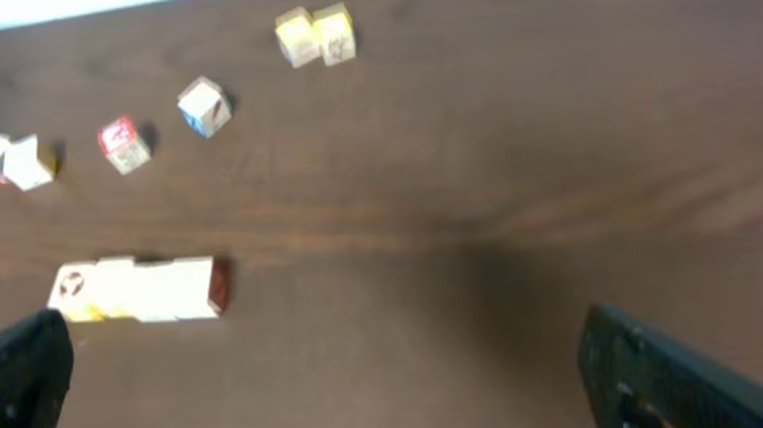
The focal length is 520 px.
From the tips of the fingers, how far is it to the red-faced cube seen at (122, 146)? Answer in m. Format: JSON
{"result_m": 0.380}

